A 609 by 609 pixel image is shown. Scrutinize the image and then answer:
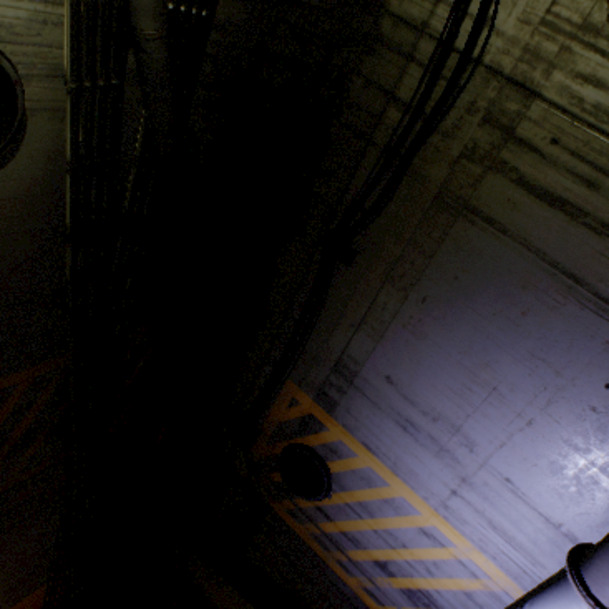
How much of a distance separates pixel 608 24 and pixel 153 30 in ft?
10.4

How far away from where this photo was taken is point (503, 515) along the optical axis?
534 centimetres

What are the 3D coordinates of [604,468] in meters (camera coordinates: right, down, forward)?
(2.65, 1.47, 4.66)

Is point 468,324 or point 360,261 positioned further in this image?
point 360,261

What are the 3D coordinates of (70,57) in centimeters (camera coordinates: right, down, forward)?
(-152, -158, 354)

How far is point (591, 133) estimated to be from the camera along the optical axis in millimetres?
4144

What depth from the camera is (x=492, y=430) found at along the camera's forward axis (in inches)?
204

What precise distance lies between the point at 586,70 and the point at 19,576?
9.69 meters

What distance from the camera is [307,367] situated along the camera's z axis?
6.38m

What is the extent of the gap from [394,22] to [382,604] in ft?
21.7

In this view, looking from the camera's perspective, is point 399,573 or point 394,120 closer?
point 394,120

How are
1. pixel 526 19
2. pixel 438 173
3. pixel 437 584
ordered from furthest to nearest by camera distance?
pixel 437 584, pixel 438 173, pixel 526 19

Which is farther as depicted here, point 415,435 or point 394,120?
point 415,435

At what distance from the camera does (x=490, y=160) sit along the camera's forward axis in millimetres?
4603

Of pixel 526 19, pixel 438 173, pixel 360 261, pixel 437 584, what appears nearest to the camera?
pixel 526 19

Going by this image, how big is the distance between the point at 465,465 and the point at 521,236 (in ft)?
7.92

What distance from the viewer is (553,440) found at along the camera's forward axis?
4862 mm

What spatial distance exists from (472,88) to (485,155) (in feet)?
1.77

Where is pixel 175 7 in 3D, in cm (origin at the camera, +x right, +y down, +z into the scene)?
(-93, -209, 394)

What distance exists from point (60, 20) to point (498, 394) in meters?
4.60

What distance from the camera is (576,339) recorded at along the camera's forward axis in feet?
14.9

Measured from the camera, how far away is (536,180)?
4435 millimetres

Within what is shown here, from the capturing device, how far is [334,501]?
671 cm
